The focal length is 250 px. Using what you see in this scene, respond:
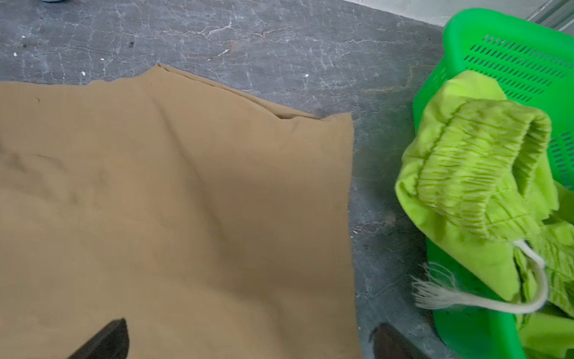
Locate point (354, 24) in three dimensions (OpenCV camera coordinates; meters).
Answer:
(0.099, -0.223, 0.418)

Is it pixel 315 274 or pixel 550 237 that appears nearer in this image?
pixel 315 274

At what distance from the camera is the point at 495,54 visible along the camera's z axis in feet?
1.176

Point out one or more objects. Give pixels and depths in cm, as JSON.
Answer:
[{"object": "bright green perforated basket", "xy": [529, 53], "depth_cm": 35.8}, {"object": "lime green shorts", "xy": [483, 183], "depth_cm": 19.1}]

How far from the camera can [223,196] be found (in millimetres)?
254

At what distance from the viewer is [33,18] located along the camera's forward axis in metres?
0.261

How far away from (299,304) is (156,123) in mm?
230

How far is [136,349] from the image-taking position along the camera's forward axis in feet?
0.601

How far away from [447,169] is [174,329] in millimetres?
247

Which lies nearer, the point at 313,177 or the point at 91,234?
the point at 91,234

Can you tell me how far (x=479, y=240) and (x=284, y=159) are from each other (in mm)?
179

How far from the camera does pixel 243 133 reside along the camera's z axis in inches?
11.34

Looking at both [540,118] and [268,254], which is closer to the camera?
[540,118]

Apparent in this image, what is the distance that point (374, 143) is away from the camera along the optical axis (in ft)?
1.122

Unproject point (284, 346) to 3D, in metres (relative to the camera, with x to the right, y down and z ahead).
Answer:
(-0.003, 0.140, 0.221)

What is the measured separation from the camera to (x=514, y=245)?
0.207 metres

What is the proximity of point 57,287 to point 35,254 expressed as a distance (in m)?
0.034

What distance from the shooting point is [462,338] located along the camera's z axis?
0.780ft
